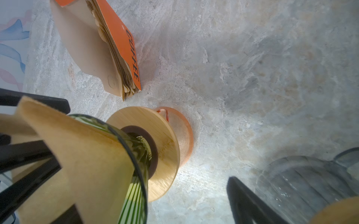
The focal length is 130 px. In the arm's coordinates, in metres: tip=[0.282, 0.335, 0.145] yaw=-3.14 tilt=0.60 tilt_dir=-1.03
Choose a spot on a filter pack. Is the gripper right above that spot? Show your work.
Filter pack: at (117, 48)
Where the gripper would land: (179, 168)
Offset right in the image ≈ -0.093 m
Offset up in the image ≈ 0.136 m
Image right, in the arm's axes = (cos(yaw), sin(yaw)) = (cos(-3.14), sin(-3.14)) = (-1.000, -0.002)
Image up, in the arm's axes = (-sin(yaw), cos(yaw)) = (0.002, -1.000)
Move = offset right × image right + offset up × image up = -0.093 × (-1.000, -0.002) + 0.136 × (0.002, -1.000) = (0.093, -0.136) m
Target = tip + move = (0.282, 0.335) + (0.093, -0.136) = (0.375, 0.199) m
Length of the move = √(0.093² + (-0.136)²) = 0.165 m
Lined up (within 0.02 m)? 0.165 ≥ 0.02, so no
